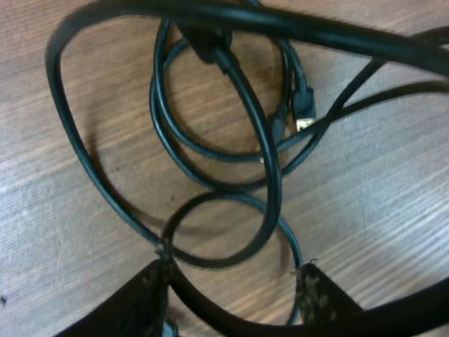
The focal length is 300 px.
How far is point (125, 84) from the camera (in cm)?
17.4
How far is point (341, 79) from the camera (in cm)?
21.7
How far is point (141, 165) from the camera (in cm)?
18.0
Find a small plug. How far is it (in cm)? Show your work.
Pixel: (303, 97)
Edges: (301, 90), (305, 127)
Size in pixels = √((305 − 301)² + (127 − 90)²) = 37 px
Physical size ≈ 2.4 cm
Depth = focal length × physical size / size in pixels = 300 × 2.4 / 37 = 19.5 cm
